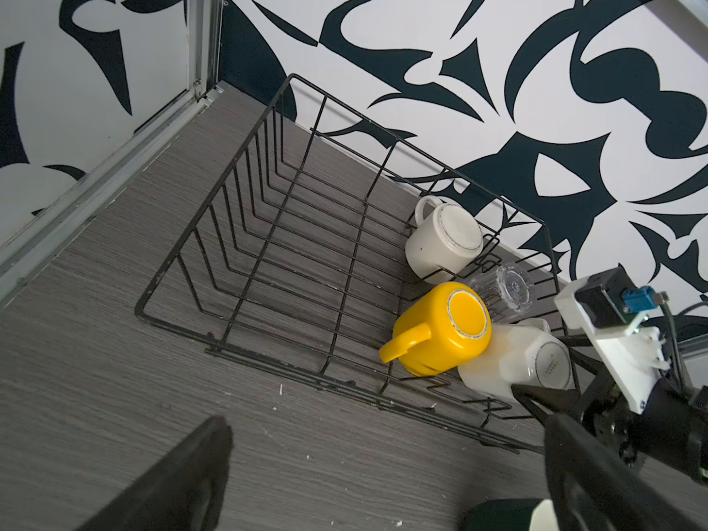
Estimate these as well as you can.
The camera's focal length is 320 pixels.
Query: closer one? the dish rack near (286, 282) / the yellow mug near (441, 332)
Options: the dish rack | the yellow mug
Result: the yellow mug
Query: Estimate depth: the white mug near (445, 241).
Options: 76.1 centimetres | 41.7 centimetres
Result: 41.7 centimetres
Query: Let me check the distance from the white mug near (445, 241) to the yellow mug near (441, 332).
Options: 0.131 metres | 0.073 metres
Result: 0.131 metres
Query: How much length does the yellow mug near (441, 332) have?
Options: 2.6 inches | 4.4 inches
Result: 4.4 inches
